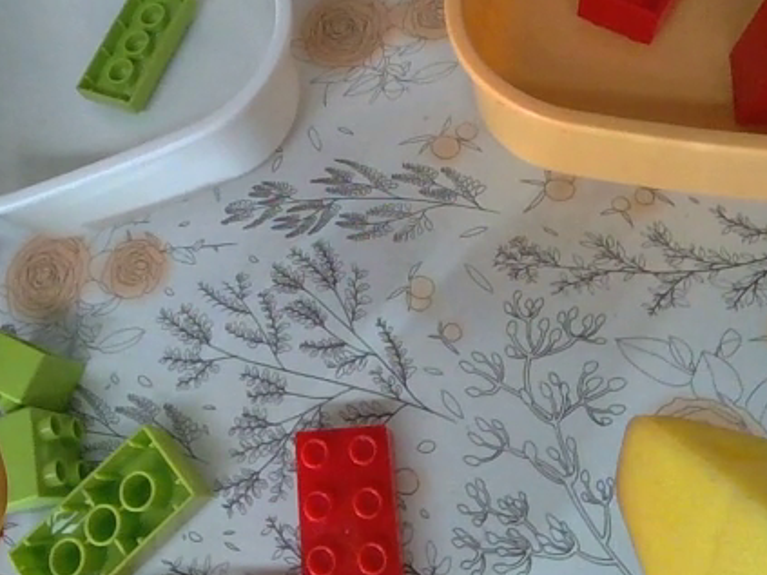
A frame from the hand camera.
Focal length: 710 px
Tell me which way the green brick at (73, 561) should move sideways to be centred in the frame.

right

Would a 0.04 m advance of the gripper push its fingertips past the spot where they're even with the green brick at (73, 561)? True or false?

False

